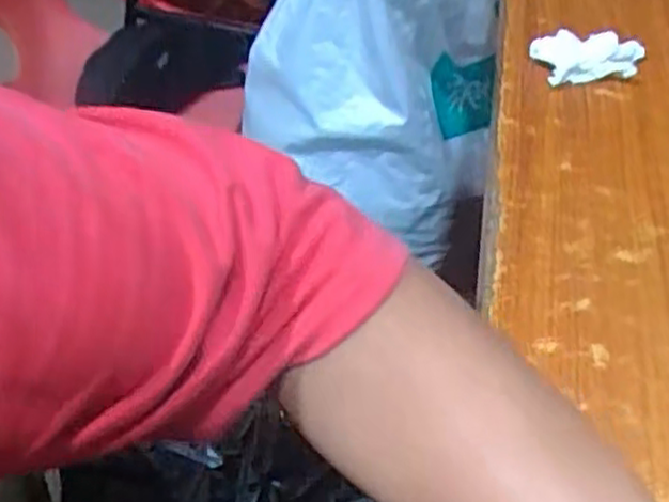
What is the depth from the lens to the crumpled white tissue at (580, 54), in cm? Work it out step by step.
Edges: (529, 57), (644, 46)
Real span parallel to the image plane ≈ 7.9 cm
Span in the image = √((644 − 529)² + (57 − 46)²) = 116 px
Focal length ≈ 790 px
Distance from the camera = focal length × real span ÷ span in the image = 790 × 7.9 ÷ 116 = 53.8 cm
